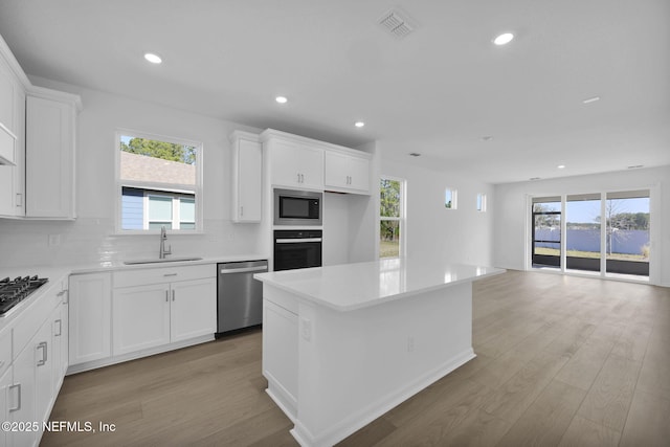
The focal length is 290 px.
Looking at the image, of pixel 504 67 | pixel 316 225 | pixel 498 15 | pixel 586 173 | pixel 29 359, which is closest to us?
pixel 29 359

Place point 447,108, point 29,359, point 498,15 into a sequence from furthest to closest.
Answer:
point 447,108
point 498,15
point 29,359

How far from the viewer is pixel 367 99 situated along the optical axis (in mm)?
3111

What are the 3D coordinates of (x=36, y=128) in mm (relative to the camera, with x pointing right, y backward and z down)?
(-2540, -2447, -810)

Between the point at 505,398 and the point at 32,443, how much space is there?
2.97 meters

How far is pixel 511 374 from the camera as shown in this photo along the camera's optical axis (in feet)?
8.34

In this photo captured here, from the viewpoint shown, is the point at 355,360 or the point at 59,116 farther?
the point at 59,116

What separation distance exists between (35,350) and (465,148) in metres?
5.51

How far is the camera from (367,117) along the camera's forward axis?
3.63 meters

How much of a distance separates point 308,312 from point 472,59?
2.32 meters

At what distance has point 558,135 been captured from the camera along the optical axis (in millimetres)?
4172

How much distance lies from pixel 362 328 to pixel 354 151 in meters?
3.04

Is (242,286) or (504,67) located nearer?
(504,67)

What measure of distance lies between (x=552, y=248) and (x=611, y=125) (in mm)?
5299

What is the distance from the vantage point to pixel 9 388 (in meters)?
1.26

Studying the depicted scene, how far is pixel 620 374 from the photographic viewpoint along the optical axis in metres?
2.55

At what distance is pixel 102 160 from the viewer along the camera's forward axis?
9.87 feet

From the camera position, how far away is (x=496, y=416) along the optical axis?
1.98 metres

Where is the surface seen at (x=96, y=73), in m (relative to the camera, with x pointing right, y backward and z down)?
(-2.16, -2.61, -1.36)

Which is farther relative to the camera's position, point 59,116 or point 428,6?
point 59,116

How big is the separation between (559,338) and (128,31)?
199 inches

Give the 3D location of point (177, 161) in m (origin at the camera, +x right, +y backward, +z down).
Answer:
(-1.90, -3.46, -0.74)

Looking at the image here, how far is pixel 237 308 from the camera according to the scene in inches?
132
